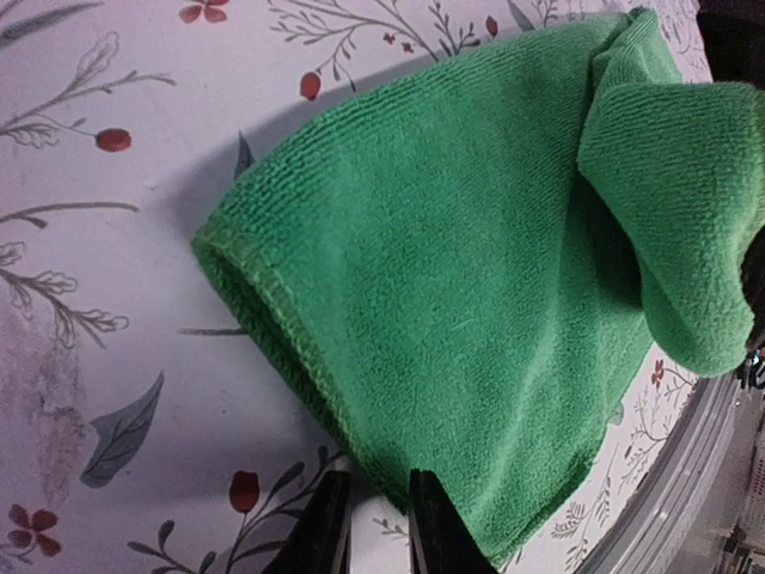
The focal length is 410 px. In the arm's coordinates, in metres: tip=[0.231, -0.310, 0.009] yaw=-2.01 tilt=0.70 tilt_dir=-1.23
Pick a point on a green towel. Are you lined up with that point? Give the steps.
Green towel: at (458, 260)
Going straight down, the gripper lands at: (380, 487)
Error right in the picture ~ 0.023 m
Error up in the picture ~ 0.057 m
Picture right, in the arm's axes = (cos(yaw), sin(yaw)) = (cos(-2.01), sin(-2.01)) = (-0.425, -0.905)
Picture up, in the arm's axes = (-sin(yaw), cos(yaw)) = (0.905, -0.425)
Move = error right * picture right + error up * picture up = 0.023 * (-0.425, -0.905) + 0.057 * (0.905, -0.425) = (0.042, -0.045) m
Target = tip + move = (0.231, -0.310) + (0.042, -0.045) = (0.273, -0.355) m
Distance to move = sqrt(0.042**2 + (-0.045)**2) = 0.062 m
Lined up (within 0.02 m)? 0.062 >= 0.02, so no
